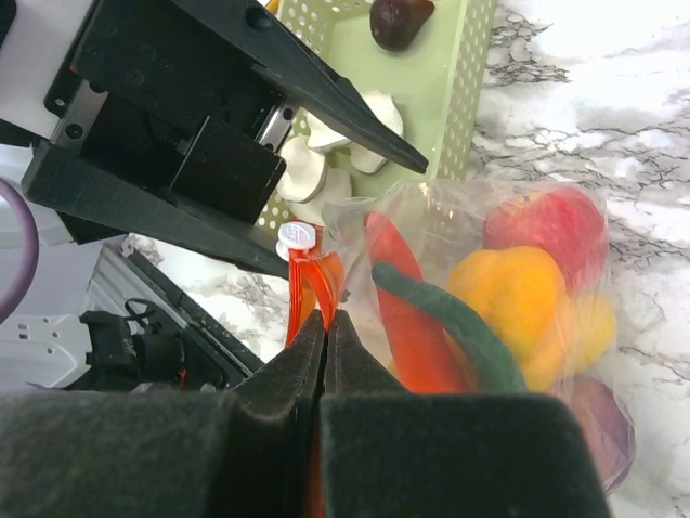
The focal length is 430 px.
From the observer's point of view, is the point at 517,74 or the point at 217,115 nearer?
the point at 217,115

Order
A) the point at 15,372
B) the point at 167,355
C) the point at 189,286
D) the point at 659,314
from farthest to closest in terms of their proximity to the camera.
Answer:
1. the point at 189,286
2. the point at 167,355
3. the point at 15,372
4. the point at 659,314

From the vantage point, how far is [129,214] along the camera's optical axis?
153 mm

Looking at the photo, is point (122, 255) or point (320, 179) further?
point (122, 255)

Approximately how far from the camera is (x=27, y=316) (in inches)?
16.59

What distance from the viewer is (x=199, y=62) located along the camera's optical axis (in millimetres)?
159

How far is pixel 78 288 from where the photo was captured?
29.25 inches

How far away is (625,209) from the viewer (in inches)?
12.37

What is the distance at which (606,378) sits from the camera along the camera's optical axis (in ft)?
0.970

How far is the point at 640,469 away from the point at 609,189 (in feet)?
0.662

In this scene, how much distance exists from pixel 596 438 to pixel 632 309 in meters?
0.095

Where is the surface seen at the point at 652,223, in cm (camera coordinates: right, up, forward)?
(22.3, 2.6, 30.3)

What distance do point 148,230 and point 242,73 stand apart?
7.1 cm

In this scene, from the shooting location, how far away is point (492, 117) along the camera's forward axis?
15.06 inches

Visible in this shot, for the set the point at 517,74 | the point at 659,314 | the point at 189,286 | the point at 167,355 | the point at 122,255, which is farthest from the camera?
the point at 122,255

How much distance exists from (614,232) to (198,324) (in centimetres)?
48.7

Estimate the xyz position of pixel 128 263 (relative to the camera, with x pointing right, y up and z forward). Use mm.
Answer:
(-355, -8, 695)

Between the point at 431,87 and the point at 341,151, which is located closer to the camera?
the point at 431,87

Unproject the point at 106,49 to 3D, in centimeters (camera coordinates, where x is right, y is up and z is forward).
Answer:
(-8.1, 7.1, 14.4)

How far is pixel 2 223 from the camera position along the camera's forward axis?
0.251 metres

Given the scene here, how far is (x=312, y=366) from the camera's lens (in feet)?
0.301

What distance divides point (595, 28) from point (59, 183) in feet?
1.303
